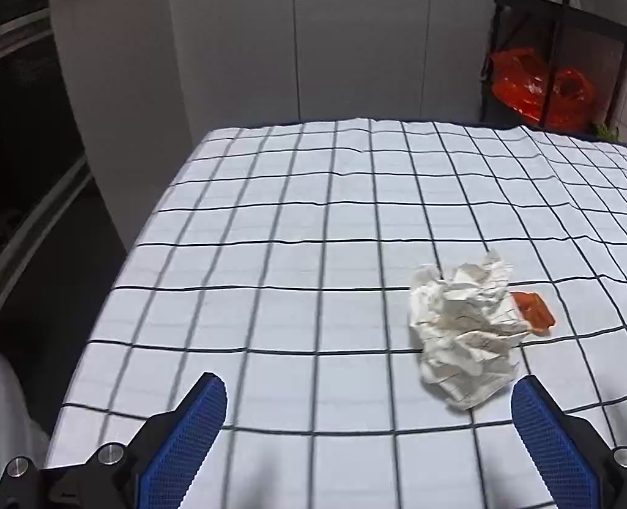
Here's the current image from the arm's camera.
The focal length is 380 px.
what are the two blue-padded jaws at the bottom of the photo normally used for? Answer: gripping and picking things up
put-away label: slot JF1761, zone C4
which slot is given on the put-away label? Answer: JF1761
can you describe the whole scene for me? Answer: a gripper with blue pads reaches in over a white surface covered in a dark grid pattern. a crumpled piece of white paper sits on the right side with a small orange-brown scrap just behind it. in the background there are plain grey panels and something shiny and red at the upper right.
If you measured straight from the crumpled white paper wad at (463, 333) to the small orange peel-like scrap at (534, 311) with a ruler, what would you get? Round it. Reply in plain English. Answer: The small orange peel-like scrap at (534, 311) lies at a distance from the crumpled white paper wad at (463, 333) of about 7 cm.
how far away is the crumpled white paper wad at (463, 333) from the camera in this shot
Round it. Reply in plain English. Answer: The z-distance from the camera to the crumpled white paper wad at (463, 333) is 15 cm.
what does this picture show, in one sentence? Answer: it shows a gripper's view of a white grid-patterned surface with a crumpled piece of paper and a small orange-brown scrap on it.
